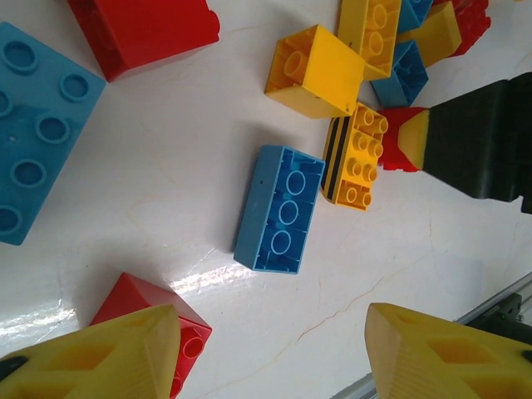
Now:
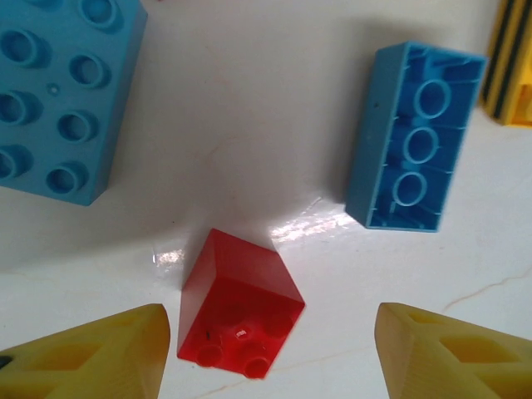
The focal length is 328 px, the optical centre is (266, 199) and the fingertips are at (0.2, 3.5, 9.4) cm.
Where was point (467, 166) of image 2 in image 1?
[313, 229]
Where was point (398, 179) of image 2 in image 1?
[274, 234]
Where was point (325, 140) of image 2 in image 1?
[222, 204]
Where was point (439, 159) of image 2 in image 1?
[299, 222]
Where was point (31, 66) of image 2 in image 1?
[2, 117]
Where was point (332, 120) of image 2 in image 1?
[228, 189]
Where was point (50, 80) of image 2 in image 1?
[13, 131]
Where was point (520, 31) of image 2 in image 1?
[340, 148]
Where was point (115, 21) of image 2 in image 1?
[87, 97]
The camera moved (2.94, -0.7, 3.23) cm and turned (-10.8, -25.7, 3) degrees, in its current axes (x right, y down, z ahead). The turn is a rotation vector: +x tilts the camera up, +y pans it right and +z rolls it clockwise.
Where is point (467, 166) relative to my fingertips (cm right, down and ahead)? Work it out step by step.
In image 1: (313, 229)
Lens distortion: small, but the point shifts too little to triangulate reliably
Estimated depth ≈ 14.8 cm
Right of the camera = (x - centre x) × depth / focal length = (467 - 266) × 14.8 / 328 = 9.1 cm
Down from the camera = (y - centre y) × depth / focal length = (166 - 199) × 14.8 / 328 = -1.5 cm
From the fingertips = (right, down, depth) - fingertips = (9.1, -1.5, 14.8) - (0.2, 3.5, 9.4) = (8.9, -5.0, 5.4) cm
Is that point where the fingertips would close? no
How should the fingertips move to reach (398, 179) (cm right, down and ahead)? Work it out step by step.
In image 1: (274, 234)
Lens distortion: small
Without the rotation = (274, 234) rotated by (10.8, 25.7, -3) degrees = (434, 167)
Shift in x = 434 - 398 = 36 px
Pixels from centre = 434 - 266 = 168 px
Depth = (focal length × move right - pixels from centre × move ahead) / shift = (328 × 2.94 - 168 × 3.23) / 36 = (964.32 - 542.64) / 36 = 421.68 / 36 = 11.7 cm
Right of the camera = (x - centre x) × depth / focal length = (398 - 266) × 11.7 / 328 = 4.7 cm
Down from the camera = (y - centre y) × depth / focal length = (179 - 199) × 11.7 / 328 = -0.7 cm
From the fingertips = (right, down, depth) - fingertips = (4.7, -0.7, 11.7) - (0.2, 3.5, 9.4) = (4.5, -4.2, 2.3) cm
Is that point where the fingertips would close? no
